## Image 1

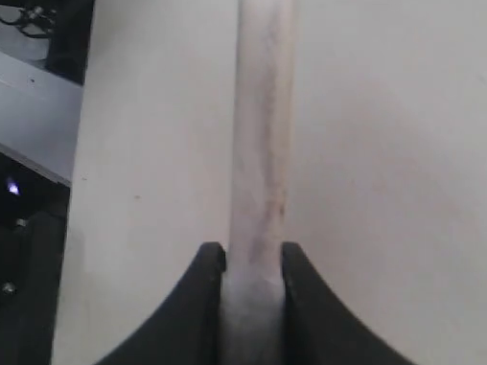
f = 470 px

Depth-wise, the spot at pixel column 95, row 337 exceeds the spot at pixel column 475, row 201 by twelve centimetres.
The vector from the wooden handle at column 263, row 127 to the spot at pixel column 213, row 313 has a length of four centimetres.
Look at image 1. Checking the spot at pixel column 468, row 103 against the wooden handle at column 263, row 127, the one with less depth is the wooden handle at column 263, row 127.
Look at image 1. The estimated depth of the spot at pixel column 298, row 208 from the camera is twenty-eight centimetres.
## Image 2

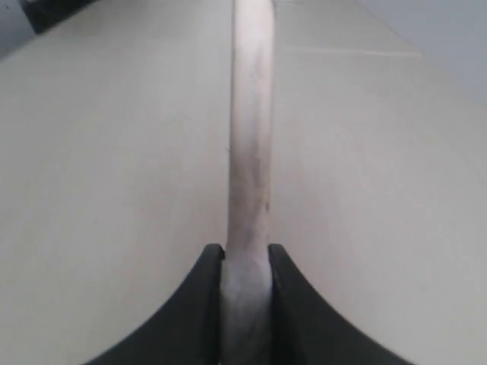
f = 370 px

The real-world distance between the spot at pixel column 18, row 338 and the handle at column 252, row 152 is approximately twenty centimetres.
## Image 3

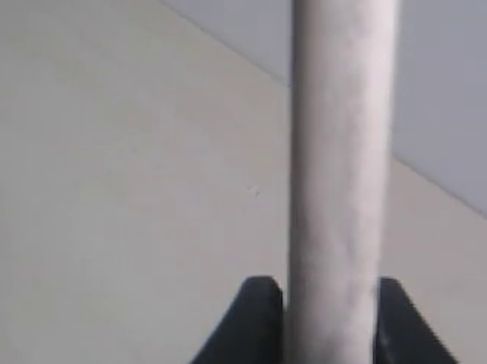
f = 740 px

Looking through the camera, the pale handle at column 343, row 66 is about seven centimetres away.
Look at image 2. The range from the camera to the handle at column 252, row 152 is nine centimetres.
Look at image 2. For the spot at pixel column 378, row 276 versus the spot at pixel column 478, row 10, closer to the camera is the spot at pixel column 378, row 276.
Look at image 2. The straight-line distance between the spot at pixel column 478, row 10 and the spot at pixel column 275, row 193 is forty-two centimetres.
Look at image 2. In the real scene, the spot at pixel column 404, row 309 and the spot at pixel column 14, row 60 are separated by fifty-nine centimetres, point to point.
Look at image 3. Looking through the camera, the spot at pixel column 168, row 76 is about sixty-three centimetres away.
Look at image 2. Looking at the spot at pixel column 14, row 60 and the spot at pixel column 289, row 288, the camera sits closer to the spot at pixel column 289, row 288.
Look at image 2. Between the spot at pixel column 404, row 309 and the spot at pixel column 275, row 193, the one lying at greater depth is the spot at pixel column 275, row 193.
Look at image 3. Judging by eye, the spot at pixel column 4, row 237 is forty-nine centimetres from the camera.
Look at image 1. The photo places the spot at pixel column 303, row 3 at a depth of forty centimetres.
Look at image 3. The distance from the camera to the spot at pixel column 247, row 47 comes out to sixty-six centimetres.
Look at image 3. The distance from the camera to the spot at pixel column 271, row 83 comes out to sixty-five centimetres.
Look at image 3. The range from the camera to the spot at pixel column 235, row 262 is fifty centimetres.
